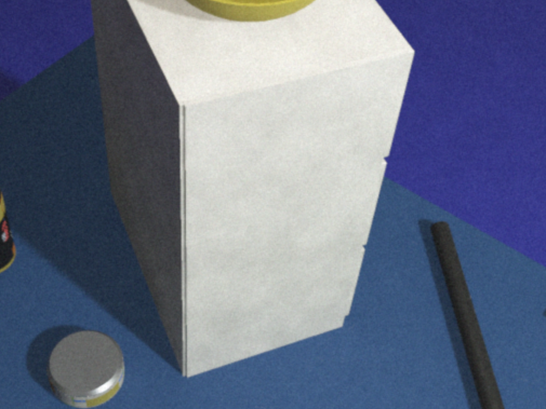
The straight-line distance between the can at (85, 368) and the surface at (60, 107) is 45.6 centimeters.
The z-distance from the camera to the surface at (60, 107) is 129.2 centimeters.
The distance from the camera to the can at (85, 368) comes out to 98.7 centimeters.
